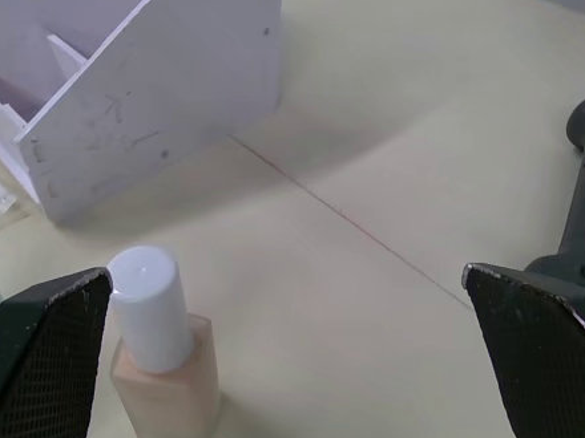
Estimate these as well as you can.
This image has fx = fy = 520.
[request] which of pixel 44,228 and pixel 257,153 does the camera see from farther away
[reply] pixel 257,153
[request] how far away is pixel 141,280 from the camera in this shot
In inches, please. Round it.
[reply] 6
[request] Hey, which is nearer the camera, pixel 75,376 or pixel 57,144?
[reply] pixel 75,376
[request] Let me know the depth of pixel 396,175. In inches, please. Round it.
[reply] 14
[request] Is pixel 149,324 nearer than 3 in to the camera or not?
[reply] no
